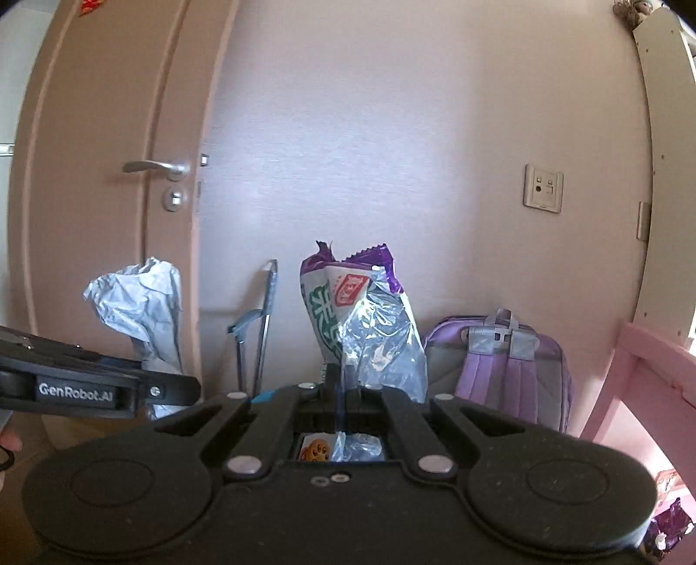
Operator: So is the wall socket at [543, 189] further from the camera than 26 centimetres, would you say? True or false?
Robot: true
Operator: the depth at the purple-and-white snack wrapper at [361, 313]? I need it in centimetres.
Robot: It's roughly 13.1 centimetres from the lens.
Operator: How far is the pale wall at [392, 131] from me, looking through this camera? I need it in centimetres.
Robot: Roughly 56.7 centimetres from the viewpoint.
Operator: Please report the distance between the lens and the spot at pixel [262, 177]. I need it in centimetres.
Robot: About 65.0 centimetres.
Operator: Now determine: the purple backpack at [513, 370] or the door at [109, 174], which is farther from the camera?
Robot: The door is further away.
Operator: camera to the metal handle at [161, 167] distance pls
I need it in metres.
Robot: Estimated at 0.521 metres.
